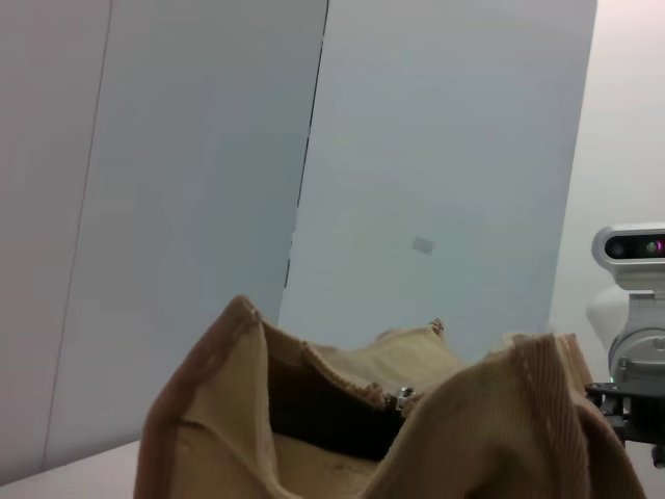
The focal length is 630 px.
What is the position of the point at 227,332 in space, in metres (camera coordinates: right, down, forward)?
(-0.033, 0.026, 0.209)

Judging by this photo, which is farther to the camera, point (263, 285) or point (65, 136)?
point (263, 285)

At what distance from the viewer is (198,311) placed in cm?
70.0

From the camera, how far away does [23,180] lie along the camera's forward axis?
0.489m

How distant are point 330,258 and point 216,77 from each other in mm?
280

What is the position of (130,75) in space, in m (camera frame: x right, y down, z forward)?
(-0.175, -0.159, 0.573)

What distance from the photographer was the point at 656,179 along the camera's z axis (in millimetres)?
790

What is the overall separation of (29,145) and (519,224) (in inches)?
22.48

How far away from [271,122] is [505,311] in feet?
1.235

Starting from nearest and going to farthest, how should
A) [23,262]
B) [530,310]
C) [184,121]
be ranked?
1. [23,262]
2. [184,121]
3. [530,310]

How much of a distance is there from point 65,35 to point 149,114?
0.353 feet

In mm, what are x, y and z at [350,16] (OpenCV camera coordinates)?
(34, -317, 855)

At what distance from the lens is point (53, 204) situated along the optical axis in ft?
1.693

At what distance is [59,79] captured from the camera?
1.666 ft

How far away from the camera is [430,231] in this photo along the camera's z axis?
0.822m

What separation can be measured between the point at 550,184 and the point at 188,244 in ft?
1.499

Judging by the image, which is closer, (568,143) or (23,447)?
(23,447)

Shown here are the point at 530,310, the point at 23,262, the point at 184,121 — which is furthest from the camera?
the point at 530,310

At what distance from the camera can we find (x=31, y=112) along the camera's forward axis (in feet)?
1.602

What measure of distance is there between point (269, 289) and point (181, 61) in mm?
312

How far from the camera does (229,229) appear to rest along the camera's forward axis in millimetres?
728

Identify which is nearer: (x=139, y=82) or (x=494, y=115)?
(x=139, y=82)

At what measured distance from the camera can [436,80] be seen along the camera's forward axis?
83.2 centimetres
